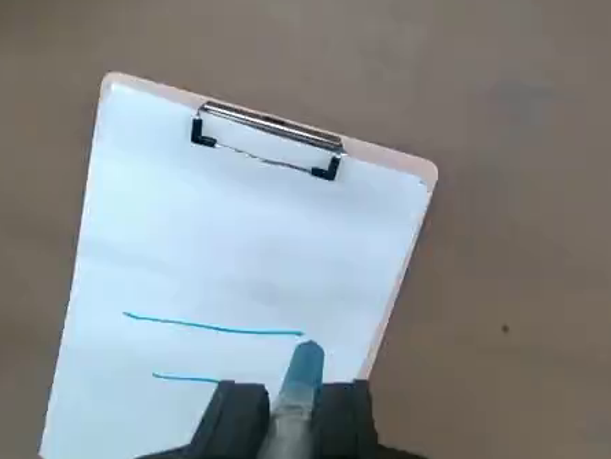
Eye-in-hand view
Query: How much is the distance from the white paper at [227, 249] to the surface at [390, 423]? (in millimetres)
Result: Estimated: 182 mm.
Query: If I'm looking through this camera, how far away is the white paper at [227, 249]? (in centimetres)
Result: The camera is 36.2 cm from the white paper at [227, 249].
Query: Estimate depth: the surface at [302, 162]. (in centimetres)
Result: Approximately 34.3 cm.
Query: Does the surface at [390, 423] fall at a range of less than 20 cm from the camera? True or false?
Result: false
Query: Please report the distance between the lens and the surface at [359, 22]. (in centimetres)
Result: About 32.5 cm from the camera.
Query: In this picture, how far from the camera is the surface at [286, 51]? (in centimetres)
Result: That's 33.2 cm.
